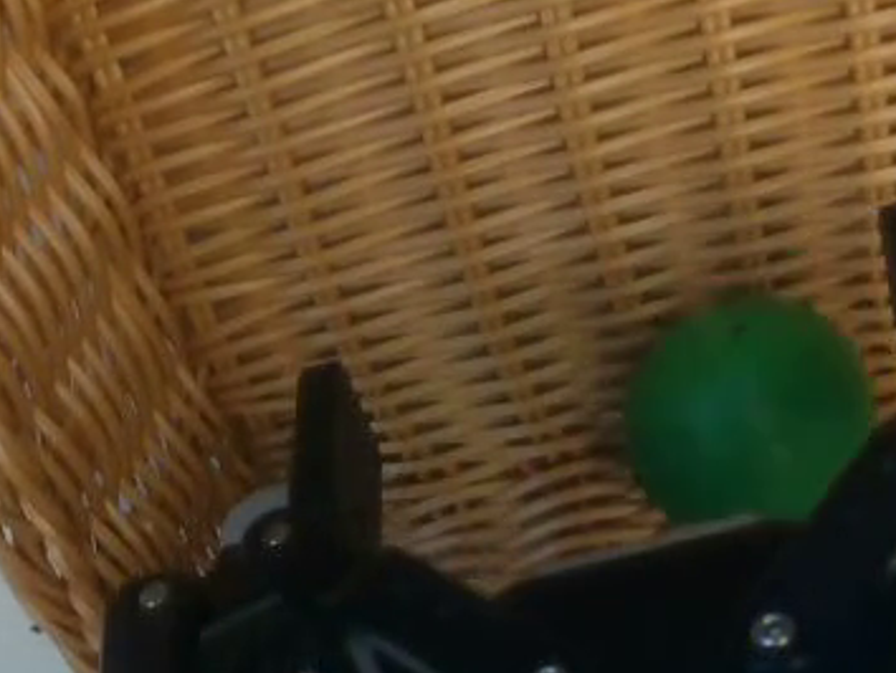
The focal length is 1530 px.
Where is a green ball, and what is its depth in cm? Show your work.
Location: (752, 398)
Edges: (625, 410), (871, 403)
Span in pixels = √((871 − 625)² + (410 − 403)²) = 246 px
Physical span ≈ 4.3 cm
Distance from the camera = focal length × physical span / span in pixels = 1530 × 4.3 / 246 = 26.7 cm
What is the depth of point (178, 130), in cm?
27.9
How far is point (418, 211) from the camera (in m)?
0.283
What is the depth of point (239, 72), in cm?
27.4
